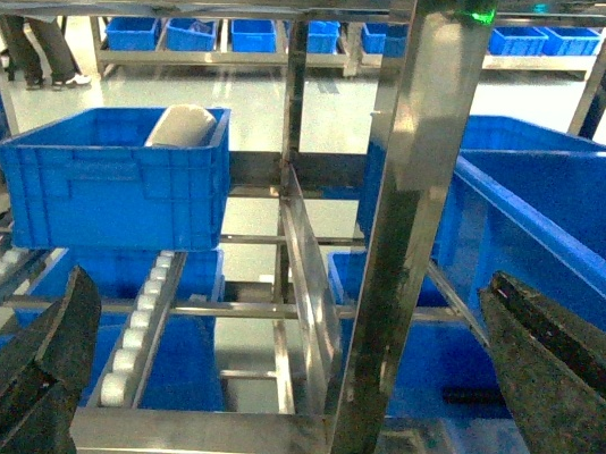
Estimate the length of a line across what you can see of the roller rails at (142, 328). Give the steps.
True size: about 4.3 cm
Endpoints: (126, 322), (159, 336)
Apparent size = sqrt((159 - 126)^2 + (336 - 322)^2) = 36 px
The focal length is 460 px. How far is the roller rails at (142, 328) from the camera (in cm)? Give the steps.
Distance = focal length * true size / apparent size = 460 * 4.3 / 36 = 54.9 cm
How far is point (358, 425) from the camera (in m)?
0.356
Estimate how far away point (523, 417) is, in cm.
8.5
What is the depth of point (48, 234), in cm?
68.6
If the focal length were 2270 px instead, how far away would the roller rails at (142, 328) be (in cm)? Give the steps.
Distance = focal length * true size / apparent size = 2270 * 4.3 / 36 = 271.1 cm
